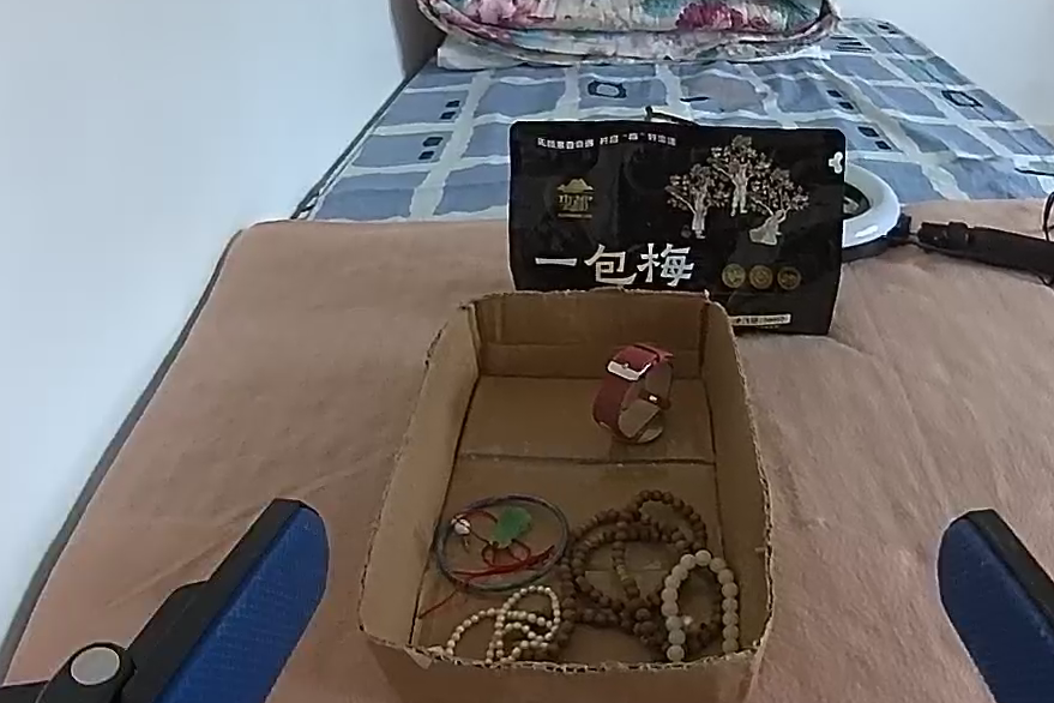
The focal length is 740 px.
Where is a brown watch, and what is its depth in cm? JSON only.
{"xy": [633, 395], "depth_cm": 40.9}
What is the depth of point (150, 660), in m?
0.064
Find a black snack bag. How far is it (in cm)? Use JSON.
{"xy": [733, 216], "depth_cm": 50.9}
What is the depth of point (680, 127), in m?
0.491
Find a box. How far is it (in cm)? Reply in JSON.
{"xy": [500, 422], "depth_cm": 45.1}
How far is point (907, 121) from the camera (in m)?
0.975
